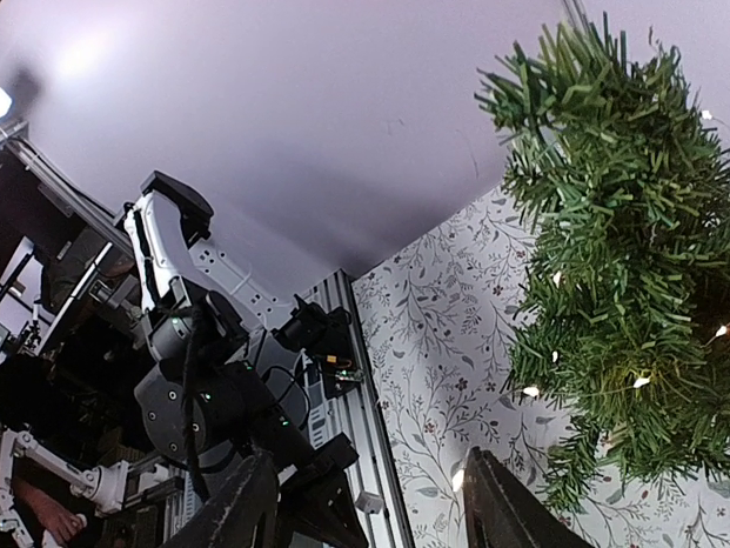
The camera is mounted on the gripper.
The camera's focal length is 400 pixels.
Q1. nearer the camera? pixel (542, 372) or pixel (317, 253)
A1. Pixel (542, 372).

Q2. Tell me which of pixel (156, 109) and pixel (120, 352) sits nearer to the lens.
A2. Pixel (156, 109).

Q3. Of the two, pixel (89, 514) and pixel (647, 401), which is closest to the camera?
A3. Pixel (647, 401).

